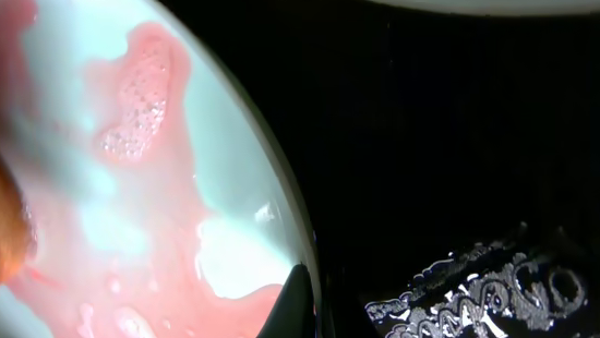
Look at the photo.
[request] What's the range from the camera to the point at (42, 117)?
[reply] 11.4 cm
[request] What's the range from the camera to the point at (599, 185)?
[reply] 7.1 cm
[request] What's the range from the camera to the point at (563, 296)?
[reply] 7.9 cm
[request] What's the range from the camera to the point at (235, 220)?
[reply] 10.1 cm
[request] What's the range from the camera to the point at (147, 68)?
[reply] 9.5 cm
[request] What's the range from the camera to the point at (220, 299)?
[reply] 10.8 cm
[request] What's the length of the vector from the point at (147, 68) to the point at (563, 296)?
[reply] 11.6 cm
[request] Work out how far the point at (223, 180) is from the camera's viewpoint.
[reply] 9.8 cm
